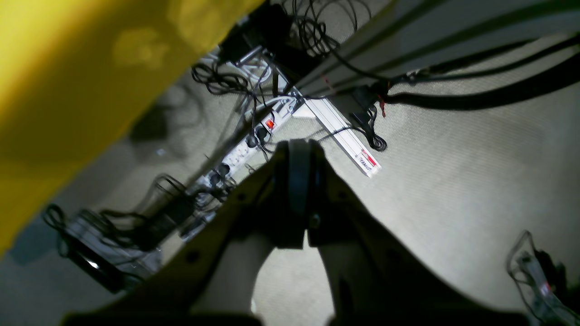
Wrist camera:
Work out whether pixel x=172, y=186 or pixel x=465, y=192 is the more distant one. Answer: Pixel x=465, y=192
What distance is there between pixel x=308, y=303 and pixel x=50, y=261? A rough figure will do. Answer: Around 106 centimeters
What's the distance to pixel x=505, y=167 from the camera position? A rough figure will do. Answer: Around 105 centimeters
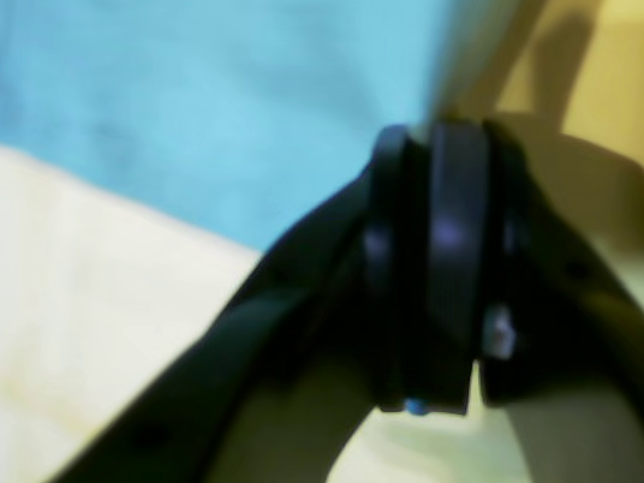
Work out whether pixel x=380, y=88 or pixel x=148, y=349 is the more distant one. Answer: Pixel x=148, y=349
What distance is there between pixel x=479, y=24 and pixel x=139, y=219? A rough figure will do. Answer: Around 13 centimeters
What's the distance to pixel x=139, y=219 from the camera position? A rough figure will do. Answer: Around 22 centimeters
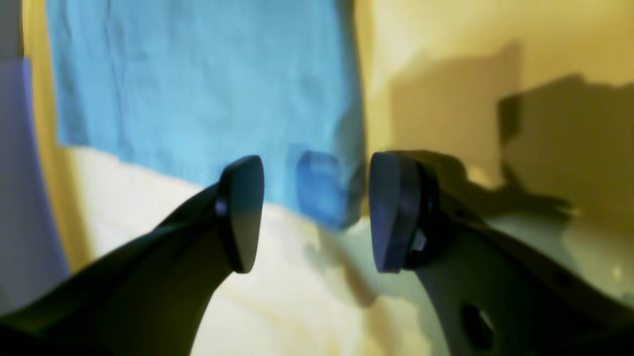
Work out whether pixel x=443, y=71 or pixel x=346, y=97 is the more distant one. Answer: Pixel x=346, y=97
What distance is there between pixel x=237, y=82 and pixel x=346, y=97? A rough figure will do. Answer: Around 7 centimeters
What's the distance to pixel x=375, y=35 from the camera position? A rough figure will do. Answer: Around 11 centimeters
